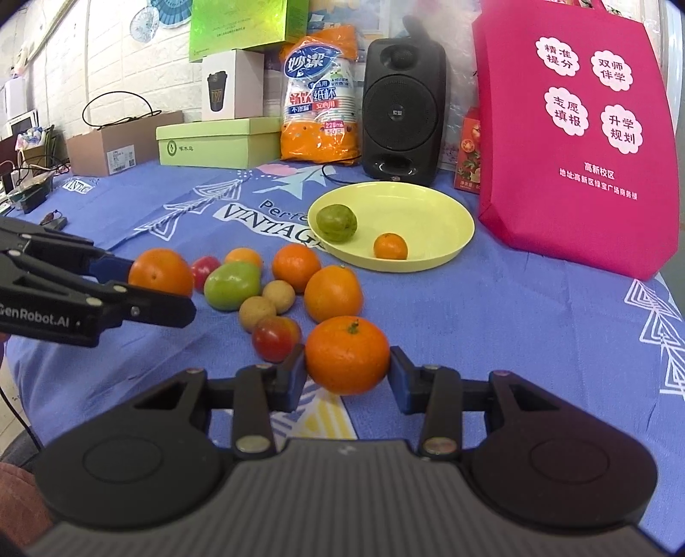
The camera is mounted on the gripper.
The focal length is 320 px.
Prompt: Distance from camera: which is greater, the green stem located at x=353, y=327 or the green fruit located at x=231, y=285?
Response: The green fruit

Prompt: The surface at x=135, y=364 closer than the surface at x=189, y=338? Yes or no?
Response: Yes

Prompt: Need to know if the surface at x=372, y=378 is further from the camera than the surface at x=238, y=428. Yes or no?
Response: Yes

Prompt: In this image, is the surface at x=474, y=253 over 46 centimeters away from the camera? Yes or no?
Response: No

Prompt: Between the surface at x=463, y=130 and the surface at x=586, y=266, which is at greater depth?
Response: The surface at x=463, y=130

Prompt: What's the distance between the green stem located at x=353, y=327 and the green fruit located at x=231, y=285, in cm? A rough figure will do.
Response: 13 centimeters

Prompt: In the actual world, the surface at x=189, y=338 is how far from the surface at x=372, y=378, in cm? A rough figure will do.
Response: 15 centimeters

